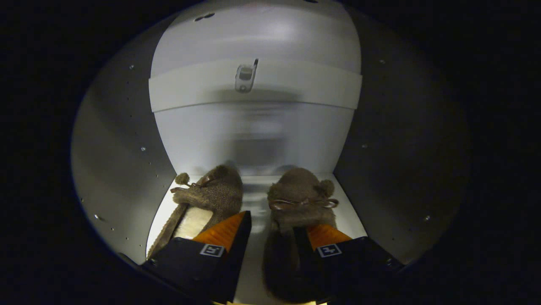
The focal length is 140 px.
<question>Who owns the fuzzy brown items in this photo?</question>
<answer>Can't tell from the photo</answer>
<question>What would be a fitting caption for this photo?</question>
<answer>Gripper over fuzzy brown footwear</answer>
<question>If I'm looking through this camera, how far away is the spot at (253, 140)? Use a full sentence.</question>
<answer>The distance between the lens and the spot at (253, 140) is 7.8in.</answer>
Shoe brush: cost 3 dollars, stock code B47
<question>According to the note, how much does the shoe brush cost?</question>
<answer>3 dollars</answer>
<question>From the camera, how far is the small pom-pom at (182, 178)? Use a full sentence.</question>
<answer>In camera coordinates, the small pom-pom at (182, 178) has a depth of 6.4in.</answer>
<question>Which one is deeper in the image, point (174, 133) or the spot at (245, 77)? Use a full sentence.</question>
<answer>Between the spot at (245, 77) and point (174, 133), the object deeper in the scene is point (174, 133).</answer>
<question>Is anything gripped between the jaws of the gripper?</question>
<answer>No, the jaws are apart with nothing clearly gripped between them.</answer>
<question>Quick one: point (377, 111) or point (178, 179), which is farther out from the camera? Use a full sentence.</question>
<answer>Comparing point (377, 111) and point (178, 179), the more distant object is point (178, 179).</answer>
